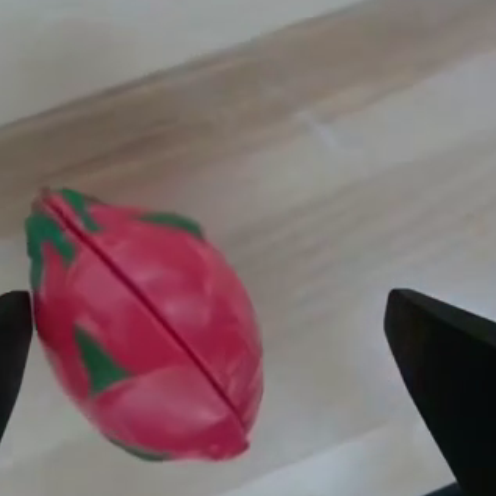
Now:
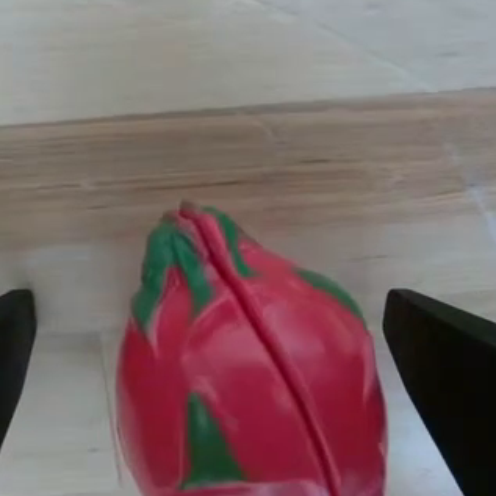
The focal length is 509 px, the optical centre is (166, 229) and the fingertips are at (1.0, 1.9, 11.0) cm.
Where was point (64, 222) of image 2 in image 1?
out of view
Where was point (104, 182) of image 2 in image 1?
[0, 183]
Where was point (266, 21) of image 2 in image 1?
[86, 23]
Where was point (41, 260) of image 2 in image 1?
out of view
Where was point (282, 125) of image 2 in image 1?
[128, 100]
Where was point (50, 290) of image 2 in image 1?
out of view
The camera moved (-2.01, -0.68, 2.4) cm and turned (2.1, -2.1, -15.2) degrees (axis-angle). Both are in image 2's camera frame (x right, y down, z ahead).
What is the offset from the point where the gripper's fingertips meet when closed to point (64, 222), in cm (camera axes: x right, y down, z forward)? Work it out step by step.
Match in image 1: out of view, so can't triangulate
Estimated depth ≈ 10.3 cm
Right of the camera = (x - centre x) * depth / focal length = (64 - 166) * 10.3 / 509 = -2.1 cm
Down from the camera = (y - centre y) * depth / focal length = (222 - 229) * 10.3 / 509 = -0.1 cm
From the fingertips = (right, down, depth) - fingertips = (-2.1, -0.1, 10.3) - (1.0, 1.9, 11.0) = (-3.1, -2.0, -0.7) cm
Is that point where the fingertips would close? no
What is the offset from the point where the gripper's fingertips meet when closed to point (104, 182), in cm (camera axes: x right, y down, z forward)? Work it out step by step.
Match in image 1: (0, 183)
Lens distortion: small
With the camera's turn undone = (0, 183) rotated by (-2.1, 2.1, 15.2) degrees = (36, 163)
Disparity in x = 36 - 104 = -68 px
Pixels from centre = 36 - 166 = -130 px
Depth = (focal length * move right - pixels from centre * move ahead) / disparity = (509 * (-2.01) - (-130) * 2.4) / (-68) = (-1023.09 - (-312)) / (-68) = -711.09 / (-68) = 10.5 cm
Right of the camera = (x - centre x) * depth / focal length = (104 - 166) * 10.5 / 509 = -1.3 cm
Down from the camera = (y - centre y) * depth / focal length = (182 - 229) * 10.5 / 509 = -1.0 cm
From the fingertips = (right, down, depth) - fingertips = (-1.3, -1.0, 10.5) - (1.0, 1.9, 11.0) = (-2.3, -2.9, -0.5) cm
Is that point where the fingertips would close? no
